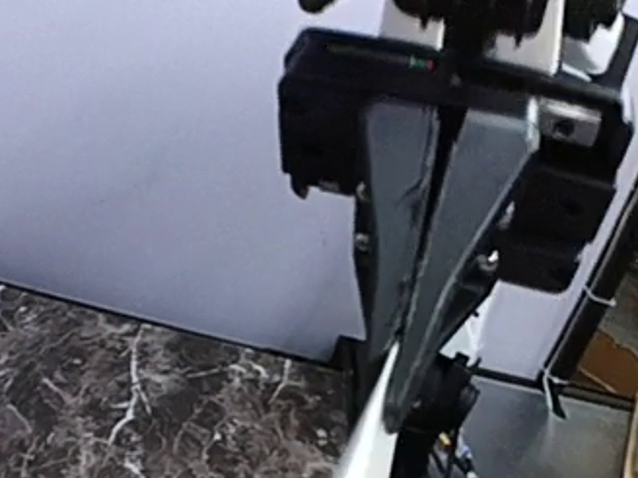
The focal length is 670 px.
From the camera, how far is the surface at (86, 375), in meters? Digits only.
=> 0.614
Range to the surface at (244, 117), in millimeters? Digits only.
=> 712
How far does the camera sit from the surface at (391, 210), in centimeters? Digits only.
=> 16.0
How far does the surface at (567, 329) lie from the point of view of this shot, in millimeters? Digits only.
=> 827
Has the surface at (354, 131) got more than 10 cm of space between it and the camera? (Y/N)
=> Y
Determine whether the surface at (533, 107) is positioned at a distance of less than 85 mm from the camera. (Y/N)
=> N
